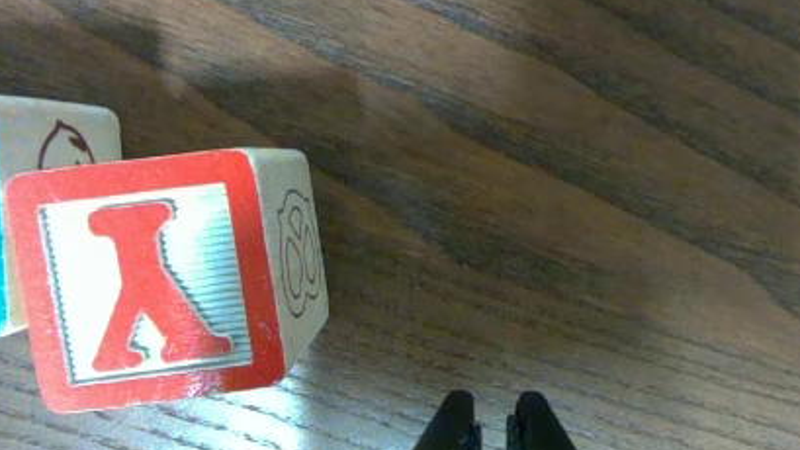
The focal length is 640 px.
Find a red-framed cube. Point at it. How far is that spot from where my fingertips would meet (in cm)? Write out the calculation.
Where the fingertips would meet: at (483, 428), depth ≈ 9.5 cm
Red-framed cube: at (169, 259), depth ≈ 7.7 cm
Ahead = object depth − fingertip depth = 7.7 − 9.5 = -1.8 cm
Right of the fingertips ≈ -3.8 cm
Down from the fingertips ≈ -2.7 cm
Straight-line distance = √(ahead² + right² + down²) = √((-1.8)² + (-3.8)² + (-2.7)²) = 5.0 cm
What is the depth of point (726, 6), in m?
0.109
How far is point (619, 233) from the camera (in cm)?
11.1
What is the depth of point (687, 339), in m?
0.113
